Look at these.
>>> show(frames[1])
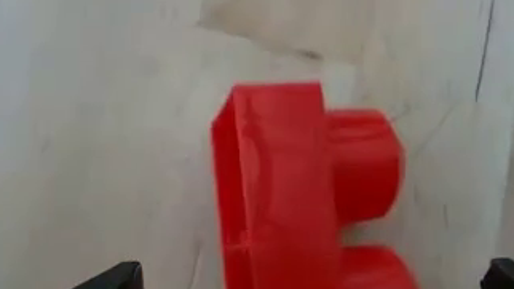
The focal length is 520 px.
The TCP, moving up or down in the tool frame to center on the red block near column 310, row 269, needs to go 0.8 cm up.
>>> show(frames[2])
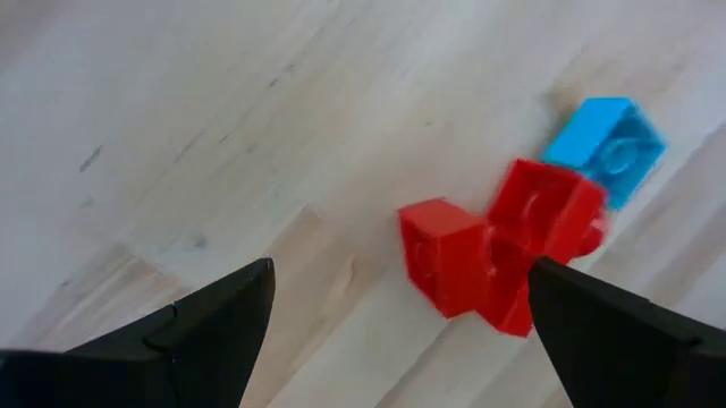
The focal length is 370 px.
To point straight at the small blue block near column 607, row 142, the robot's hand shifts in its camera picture up.
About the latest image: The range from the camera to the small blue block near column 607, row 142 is 13.6 cm.
